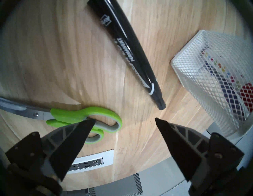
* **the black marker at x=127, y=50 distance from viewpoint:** 8.3 centimeters.
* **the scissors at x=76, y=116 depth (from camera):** 11.2 centimeters.
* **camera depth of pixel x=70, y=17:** 6.2 centimeters.
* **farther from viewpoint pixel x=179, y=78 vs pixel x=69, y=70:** Pixel x=179, y=78.
